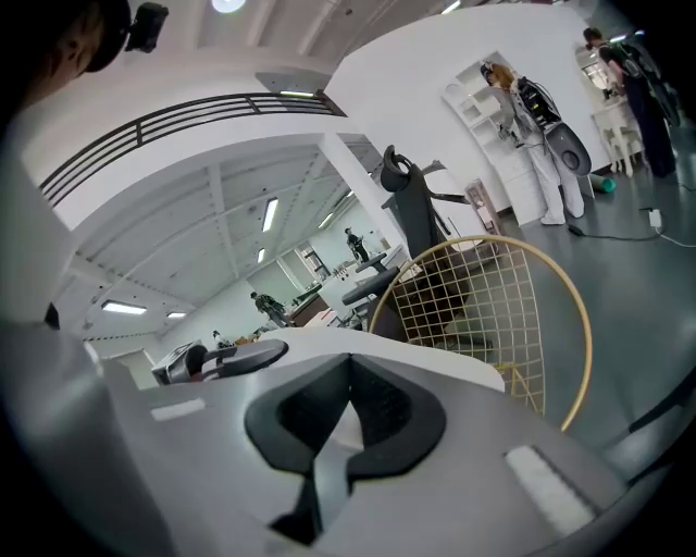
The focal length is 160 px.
**Question:** So which is further, pixel (414, 332) or the cushion at (257, 357)? Reply in plain English.
**Answer:** pixel (414, 332)

**Question:** Please tell me the depth of pixel (322, 164) as seen from the camera. Reply in plain English.
**Answer:** Maybe 2.68 m.

**Question:** What's the camera's distance to pixel (290, 140)? Reply in plain English.
**Answer:** Around 1.60 m.

**Question:** Estimate the real-world distance between pixel (335, 157) and the cushion at (257, 357). Reply in plain English.
**Answer:** Roughly 2.48 m in a straight line.

**Question:** If I'm looking through this camera, how far away is pixel (445, 323)? Reply in plain English.
**Answer:** The camera is 0.45 m from pixel (445, 323).

**Question:** How far into the scene is pixel (335, 157), counting from the camera? Reply in plain English.
**Answer:** It's about 1.95 m away.

**Question:** I'm trying to tell which is farther from the camera, pixel (241, 342) or pixel (314, 171). Reply in plain English.
**Answer:** That's pixel (241, 342).

